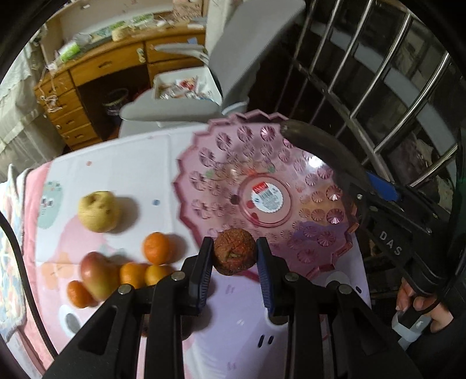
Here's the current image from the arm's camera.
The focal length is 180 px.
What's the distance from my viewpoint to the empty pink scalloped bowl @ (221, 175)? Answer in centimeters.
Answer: The empty pink scalloped bowl @ (221, 175) sits about 29.2 cm away.
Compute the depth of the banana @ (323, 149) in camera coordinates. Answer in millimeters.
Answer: I'd estimate 144 mm.
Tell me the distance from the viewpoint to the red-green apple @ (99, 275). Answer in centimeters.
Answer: I'd estimate 16.5 cm.
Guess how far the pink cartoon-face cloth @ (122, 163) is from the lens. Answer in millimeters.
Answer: The pink cartoon-face cloth @ (122, 163) sits about 301 mm away.
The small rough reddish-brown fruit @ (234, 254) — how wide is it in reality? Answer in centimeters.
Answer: I'd estimate 2.7 cm.
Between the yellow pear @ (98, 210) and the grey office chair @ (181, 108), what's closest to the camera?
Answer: The yellow pear sits closer.
